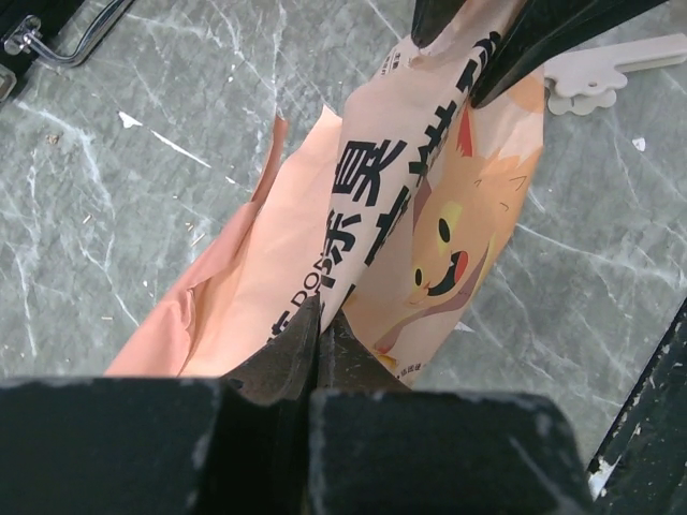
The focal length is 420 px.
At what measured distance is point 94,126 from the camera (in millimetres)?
344

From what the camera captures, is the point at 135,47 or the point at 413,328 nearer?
the point at 413,328

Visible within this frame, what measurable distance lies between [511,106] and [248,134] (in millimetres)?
207

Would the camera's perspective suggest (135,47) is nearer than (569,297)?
No

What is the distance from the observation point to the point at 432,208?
6.93 inches

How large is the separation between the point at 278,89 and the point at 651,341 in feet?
1.039

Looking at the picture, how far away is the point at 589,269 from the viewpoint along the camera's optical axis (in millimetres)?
279

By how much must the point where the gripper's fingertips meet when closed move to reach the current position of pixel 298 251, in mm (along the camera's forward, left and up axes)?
(26, 12, 21)

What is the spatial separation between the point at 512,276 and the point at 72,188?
1.134ft

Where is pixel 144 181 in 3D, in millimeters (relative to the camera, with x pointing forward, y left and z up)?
(330, 156, 62)

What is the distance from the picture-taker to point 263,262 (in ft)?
0.586

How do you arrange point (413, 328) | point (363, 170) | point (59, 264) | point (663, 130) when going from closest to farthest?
point (363, 170), point (413, 328), point (663, 130), point (59, 264)

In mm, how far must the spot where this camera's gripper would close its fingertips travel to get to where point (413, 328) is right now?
72

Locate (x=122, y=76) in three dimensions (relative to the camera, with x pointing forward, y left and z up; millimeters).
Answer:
(348, 183, 154)

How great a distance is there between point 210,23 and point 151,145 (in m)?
0.114

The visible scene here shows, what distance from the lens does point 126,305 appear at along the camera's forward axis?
0.316m

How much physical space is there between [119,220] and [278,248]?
0.211 m

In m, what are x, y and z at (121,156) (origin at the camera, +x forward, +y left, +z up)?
(0.336, 0.178, 0.084)

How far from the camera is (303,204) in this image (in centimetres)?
18.4

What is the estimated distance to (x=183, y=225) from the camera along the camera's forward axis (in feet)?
1.051

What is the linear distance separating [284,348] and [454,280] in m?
0.126

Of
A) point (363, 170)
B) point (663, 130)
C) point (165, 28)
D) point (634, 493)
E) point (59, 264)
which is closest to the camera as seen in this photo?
point (363, 170)

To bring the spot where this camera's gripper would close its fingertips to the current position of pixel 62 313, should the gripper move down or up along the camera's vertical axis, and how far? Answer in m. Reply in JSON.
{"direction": "down", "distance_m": 0.024}

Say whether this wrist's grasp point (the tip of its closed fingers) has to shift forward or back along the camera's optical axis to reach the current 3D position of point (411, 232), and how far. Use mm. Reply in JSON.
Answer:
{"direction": "forward", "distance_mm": 21}

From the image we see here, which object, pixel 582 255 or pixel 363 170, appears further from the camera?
pixel 582 255

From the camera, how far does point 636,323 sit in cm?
27.1

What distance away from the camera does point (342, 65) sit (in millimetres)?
324
